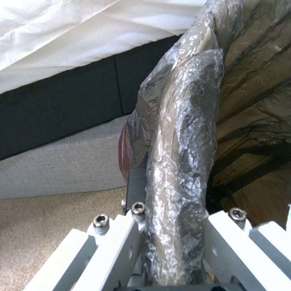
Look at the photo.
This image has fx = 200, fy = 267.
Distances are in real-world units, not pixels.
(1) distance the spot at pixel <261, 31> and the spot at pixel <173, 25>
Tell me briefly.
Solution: Best guess: 0.237m.
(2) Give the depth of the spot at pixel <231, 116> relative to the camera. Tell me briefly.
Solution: Approximately 0.225m.
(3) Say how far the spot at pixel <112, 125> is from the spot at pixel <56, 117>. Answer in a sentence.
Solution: I'd say 0.130m.
